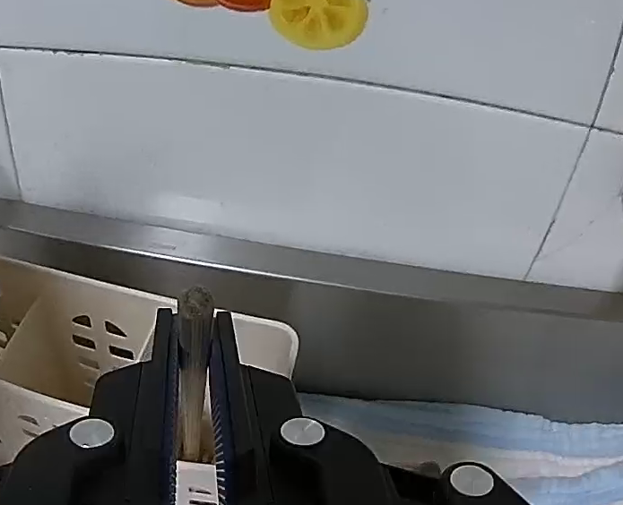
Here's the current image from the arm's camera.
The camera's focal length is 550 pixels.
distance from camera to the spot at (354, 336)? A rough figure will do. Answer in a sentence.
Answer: The distance between the lens and the spot at (354, 336) is 14 inches.
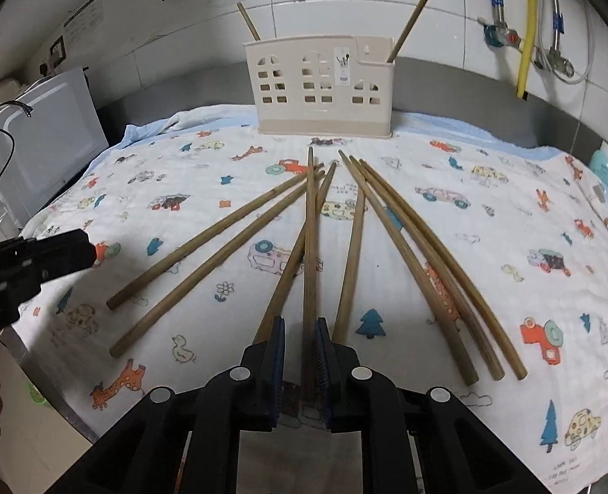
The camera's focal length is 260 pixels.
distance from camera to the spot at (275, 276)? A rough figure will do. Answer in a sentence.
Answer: The distance between the lens and the spot at (275, 276) is 7 inches.
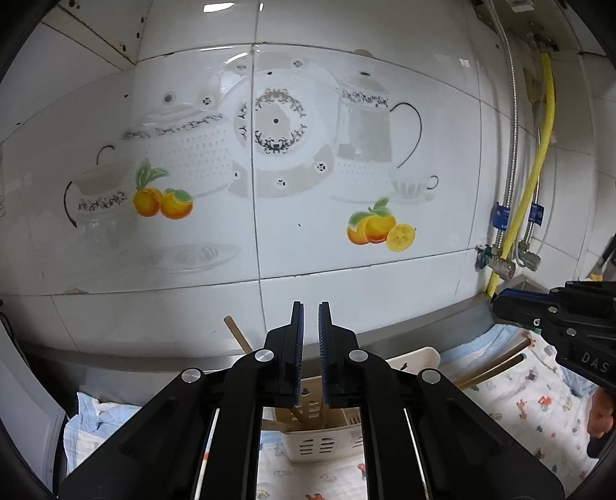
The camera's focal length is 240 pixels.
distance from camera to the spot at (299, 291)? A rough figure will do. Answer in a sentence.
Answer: The distance between the lens and the spot at (299, 291) is 11 inches.
